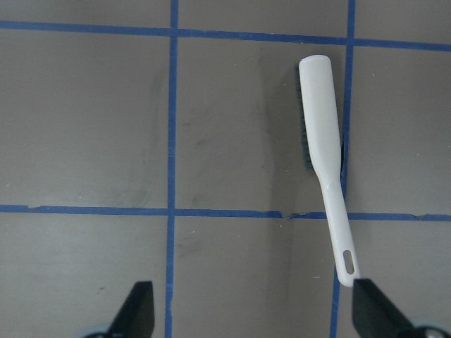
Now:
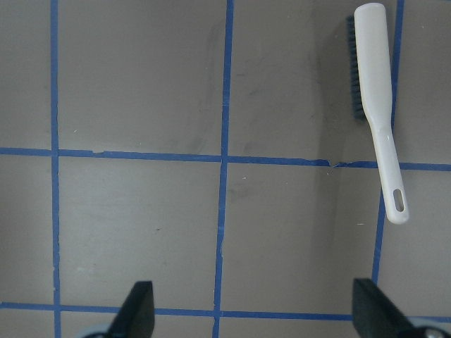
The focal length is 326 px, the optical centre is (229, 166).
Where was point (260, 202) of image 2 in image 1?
[210, 257]
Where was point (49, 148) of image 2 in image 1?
out of view
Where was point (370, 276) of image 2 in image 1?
[328, 332]
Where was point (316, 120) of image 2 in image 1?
[266, 170]
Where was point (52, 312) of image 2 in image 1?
out of view
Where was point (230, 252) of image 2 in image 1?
[179, 310]
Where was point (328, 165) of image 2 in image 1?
[281, 216]
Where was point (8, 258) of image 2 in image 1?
out of view
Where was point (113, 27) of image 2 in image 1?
[48, 75]
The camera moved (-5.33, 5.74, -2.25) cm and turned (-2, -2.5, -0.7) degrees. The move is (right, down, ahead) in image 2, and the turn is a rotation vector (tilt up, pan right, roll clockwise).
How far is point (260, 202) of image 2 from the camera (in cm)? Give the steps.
Same point in image 1: (210, 257)
Lens distortion: small
Corrected for the turn = (210, 257) rotated by (2, 2.5, 0.7) degrees = (223, 245)
Parallax in y = 245 - 202 = 43 px
Pixels from centre = 245 - 166 = 79 px
Depth = (focal length * move down - pixels from centre * move ahead) / parallax = (326 * 5.74 - 79 * (-2.25)) / 43 = (1871.24 - (-177.75)) / 43 = 2048.99 / 43 = 47.7 cm
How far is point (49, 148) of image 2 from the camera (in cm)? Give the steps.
Same point in image 1: out of view, so can't triangulate
Depth: about 47.1 cm
